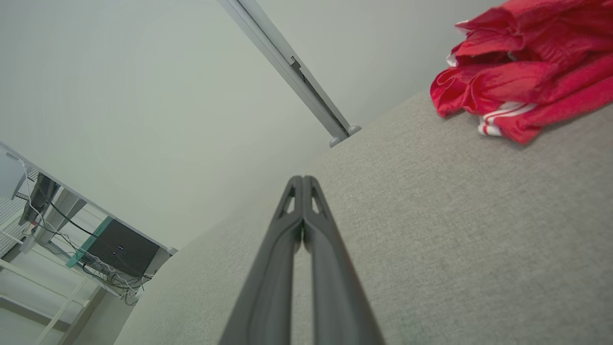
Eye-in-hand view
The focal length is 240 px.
What's the 3D distance the dark box at (120, 249) to the spot at pixel (113, 191)?
132.1 cm
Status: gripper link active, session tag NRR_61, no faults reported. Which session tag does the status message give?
NRR_61
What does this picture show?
A closed gripper points out over a grey surface, with a bundle of red cloth at the upper right and some equipment with cables at the lower left.
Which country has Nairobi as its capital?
Kenya
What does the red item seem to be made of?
Fabric
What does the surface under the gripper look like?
A plain, speckled grey surface
